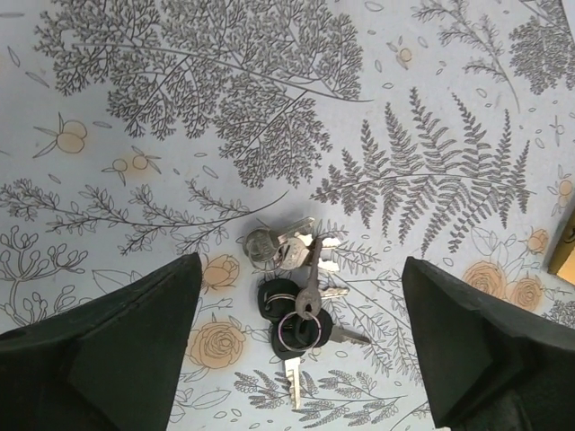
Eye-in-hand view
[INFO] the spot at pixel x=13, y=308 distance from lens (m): 0.18
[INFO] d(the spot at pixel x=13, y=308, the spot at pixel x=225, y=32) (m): 0.16
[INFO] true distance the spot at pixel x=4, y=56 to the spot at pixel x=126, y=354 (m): 0.15
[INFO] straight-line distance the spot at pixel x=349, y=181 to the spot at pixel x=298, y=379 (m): 0.12
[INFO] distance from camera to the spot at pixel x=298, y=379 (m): 0.22
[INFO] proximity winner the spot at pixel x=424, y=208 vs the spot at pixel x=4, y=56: spot at pixel x=4, y=56
